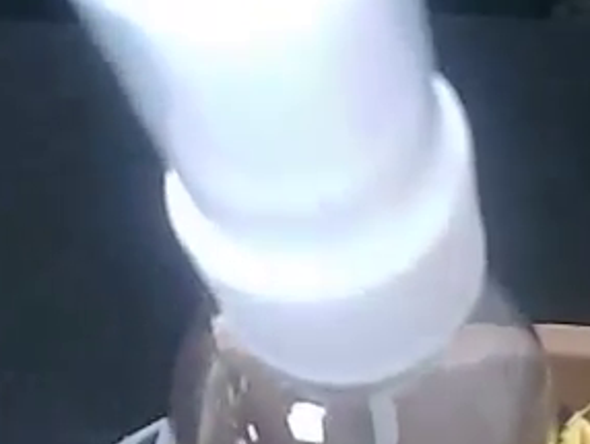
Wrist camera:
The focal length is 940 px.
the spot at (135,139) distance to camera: 24.8 centimeters
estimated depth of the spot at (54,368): 20.6 centimeters
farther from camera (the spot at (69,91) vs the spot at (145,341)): the spot at (69,91)
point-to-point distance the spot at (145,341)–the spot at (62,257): 3.4 centimeters
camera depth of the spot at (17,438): 19.7 centimeters
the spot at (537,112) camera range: 23.7 centimeters
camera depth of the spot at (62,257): 22.6 centimeters
